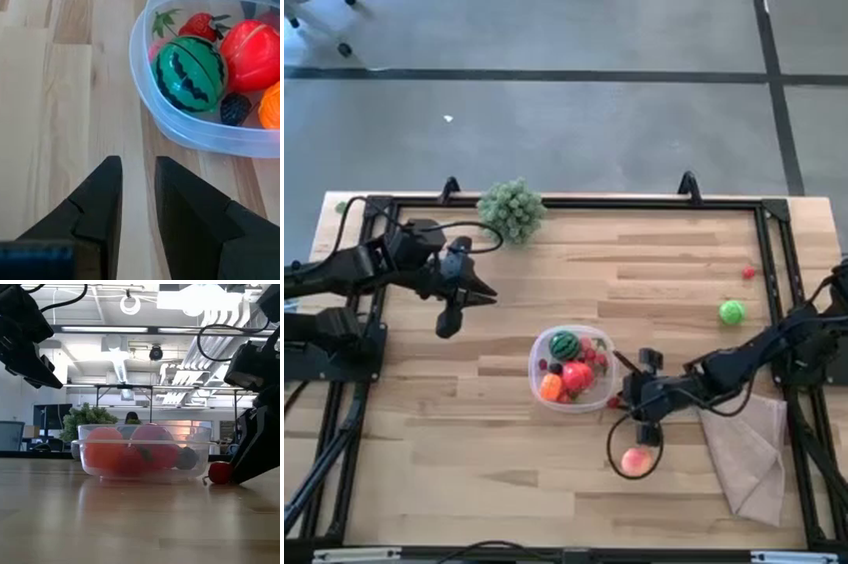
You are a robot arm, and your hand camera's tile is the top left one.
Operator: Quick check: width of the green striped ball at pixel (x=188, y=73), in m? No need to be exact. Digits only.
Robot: 0.05
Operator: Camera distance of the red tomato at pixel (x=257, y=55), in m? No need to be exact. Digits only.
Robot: 0.25
